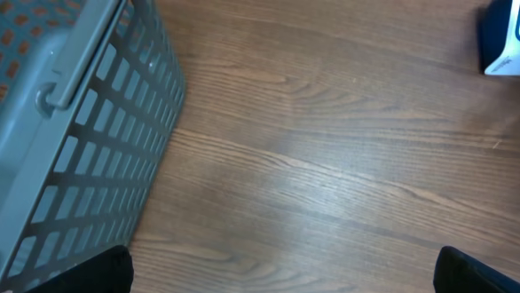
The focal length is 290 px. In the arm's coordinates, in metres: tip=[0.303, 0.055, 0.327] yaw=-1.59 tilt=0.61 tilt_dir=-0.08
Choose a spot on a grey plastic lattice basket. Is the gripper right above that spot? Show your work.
Grey plastic lattice basket: at (90, 76)
Going straight down, the gripper lands at: (268, 218)
Gap right in the image ≈ -0.122 m
Gap up in the image ≈ 0.102 m
Image right, in the arm's axes = (cos(yaw), sin(yaw)) = (cos(-1.59), sin(-1.59)) = (-0.019, -1.000)
Image up, in the arm's axes = (-sin(yaw), cos(yaw)) = (1.000, -0.019)
Move = gap right × image right + gap up × image up = -0.122 × (-0.019, -1.000) + 0.102 × (1.000, -0.019) = (0.104, 0.120) m
Target = tip + move = (0.303, 0.055) + (0.104, 0.120) = (0.407, 0.175) m
Distance to move = √(0.104² + 0.120²) = 0.159 m
Lined up (within 0.02 m)? 0.159 ≥ 0.02, so no
